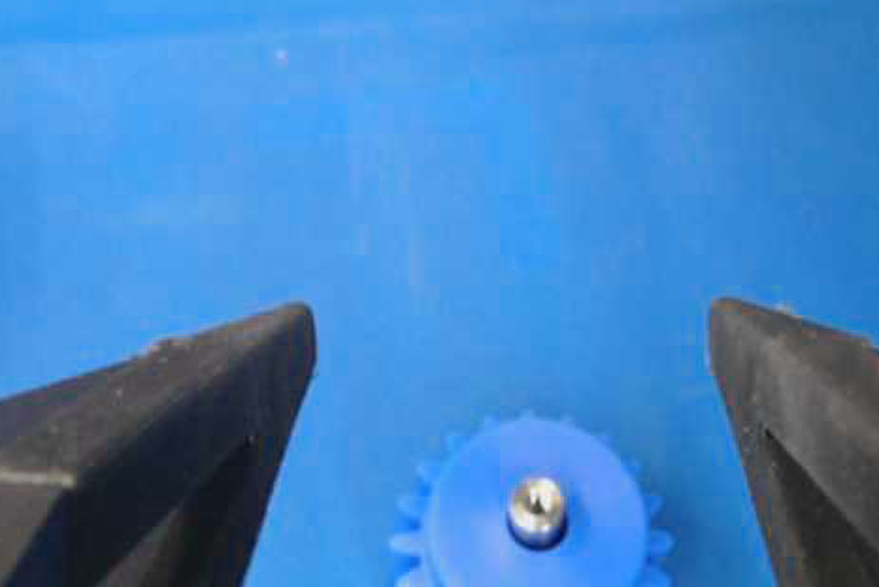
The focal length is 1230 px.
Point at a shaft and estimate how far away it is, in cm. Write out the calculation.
Location: (534, 510)
Endpoints: (537, 476), (537, 550)
Apparent size = 550 − 476 = 74 px
Real size ≈ 1.5 cm
Distance from the camera = focal length × real size / apparent size = 1230 × 1.5 / 74 = 24.9 cm
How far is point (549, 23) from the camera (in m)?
0.393
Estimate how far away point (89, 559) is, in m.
0.093
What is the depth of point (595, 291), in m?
0.343
